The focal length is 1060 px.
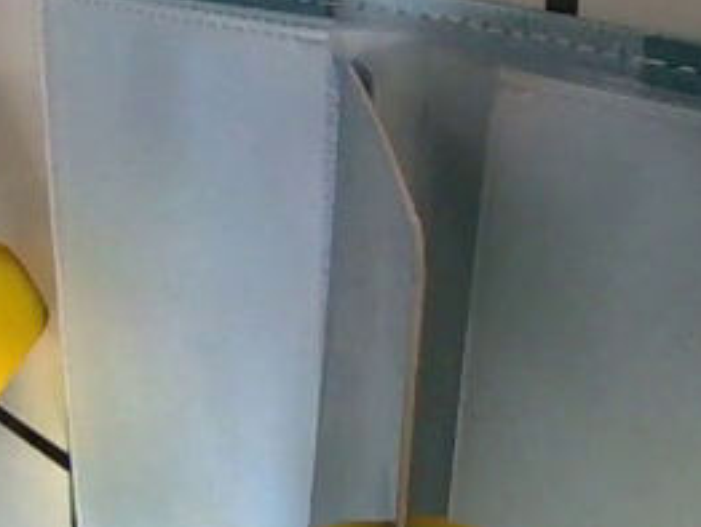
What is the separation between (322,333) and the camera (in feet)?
0.42

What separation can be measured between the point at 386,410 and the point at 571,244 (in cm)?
3.3

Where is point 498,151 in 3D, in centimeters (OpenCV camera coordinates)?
(1.5, -1.2, 10.8)

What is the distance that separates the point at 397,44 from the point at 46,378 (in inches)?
4.58

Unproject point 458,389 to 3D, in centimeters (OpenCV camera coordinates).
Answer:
(1.2, 1.4, 11.9)

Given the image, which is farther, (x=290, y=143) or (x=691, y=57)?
(x=290, y=143)

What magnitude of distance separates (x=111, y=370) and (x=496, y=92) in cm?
8.3

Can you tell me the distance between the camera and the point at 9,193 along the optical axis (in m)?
0.20

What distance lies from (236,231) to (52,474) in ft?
0.31

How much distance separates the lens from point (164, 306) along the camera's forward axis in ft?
0.49

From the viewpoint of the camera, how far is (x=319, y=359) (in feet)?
0.43

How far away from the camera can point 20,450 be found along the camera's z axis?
215mm

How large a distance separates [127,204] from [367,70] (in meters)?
0.05

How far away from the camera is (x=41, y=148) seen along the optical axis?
0.18 meters

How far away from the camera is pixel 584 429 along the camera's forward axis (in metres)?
0.11

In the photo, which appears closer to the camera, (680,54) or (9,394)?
(680,54)

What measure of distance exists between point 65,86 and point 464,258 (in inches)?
2.81

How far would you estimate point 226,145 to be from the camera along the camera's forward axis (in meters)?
0.13

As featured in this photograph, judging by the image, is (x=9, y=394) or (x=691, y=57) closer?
(x=691, y=57)

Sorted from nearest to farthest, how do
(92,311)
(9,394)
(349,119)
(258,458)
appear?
(349,119) < (258,458) < (92,311) < (9,394)

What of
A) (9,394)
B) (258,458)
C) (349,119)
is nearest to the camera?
(349,119)

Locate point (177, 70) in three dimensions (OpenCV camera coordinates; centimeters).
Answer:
(-2.2, -2.5, 13.6)

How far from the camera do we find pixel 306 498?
138 mm
